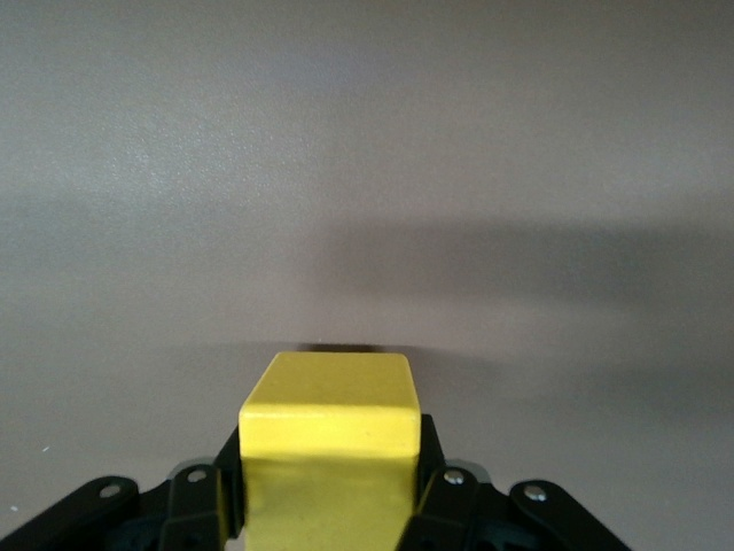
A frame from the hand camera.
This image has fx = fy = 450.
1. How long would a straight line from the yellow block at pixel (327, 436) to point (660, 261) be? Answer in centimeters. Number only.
13.9
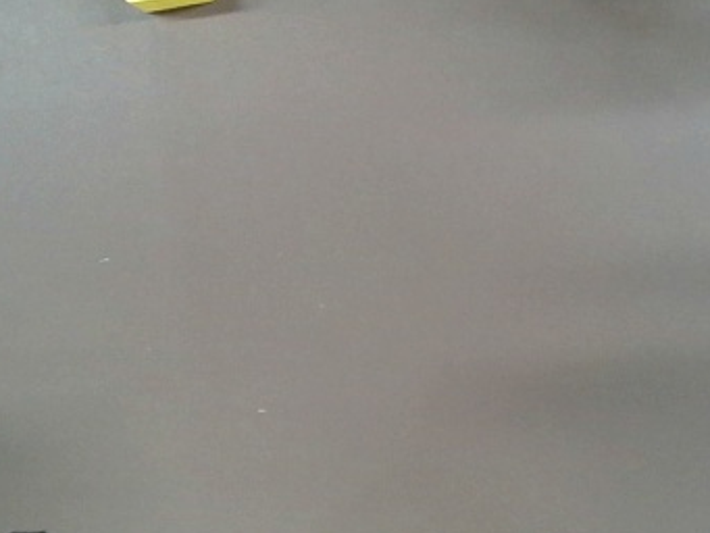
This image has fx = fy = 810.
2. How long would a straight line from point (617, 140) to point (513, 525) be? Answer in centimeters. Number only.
28.6
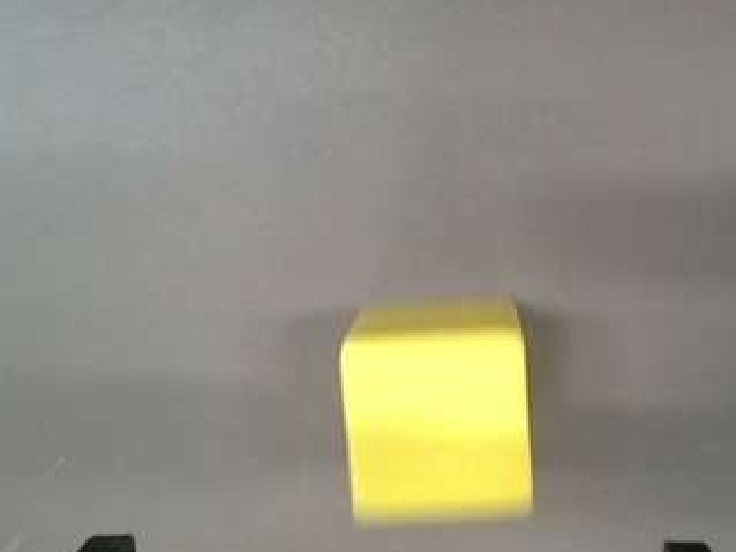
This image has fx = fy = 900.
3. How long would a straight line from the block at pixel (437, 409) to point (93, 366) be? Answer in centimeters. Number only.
12.7
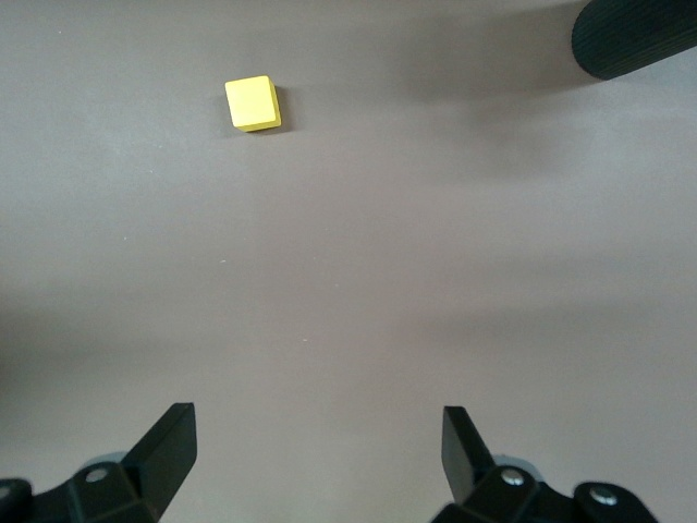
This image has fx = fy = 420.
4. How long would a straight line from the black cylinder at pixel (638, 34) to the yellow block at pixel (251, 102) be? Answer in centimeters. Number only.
38.1
